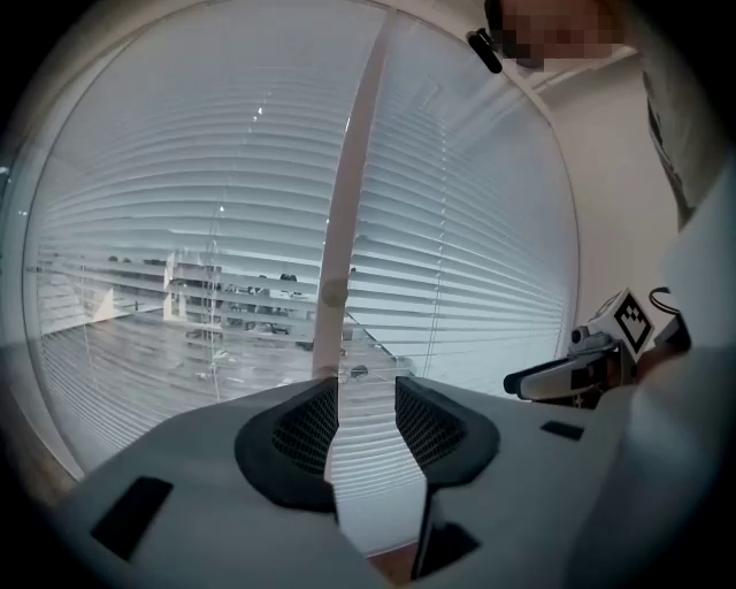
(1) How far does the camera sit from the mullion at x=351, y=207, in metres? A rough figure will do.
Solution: 0.19 m or so.
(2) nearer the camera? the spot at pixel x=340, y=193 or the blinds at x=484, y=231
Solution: I'd say the spot at pixel x=340, y=193.
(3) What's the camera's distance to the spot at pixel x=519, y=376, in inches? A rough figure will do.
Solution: I'd say 7 in.
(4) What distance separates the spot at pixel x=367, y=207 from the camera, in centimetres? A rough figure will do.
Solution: That's 22 cm.
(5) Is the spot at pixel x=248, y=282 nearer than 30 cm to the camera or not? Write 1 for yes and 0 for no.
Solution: 1
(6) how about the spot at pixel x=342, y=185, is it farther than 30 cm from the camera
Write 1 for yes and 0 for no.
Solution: 0
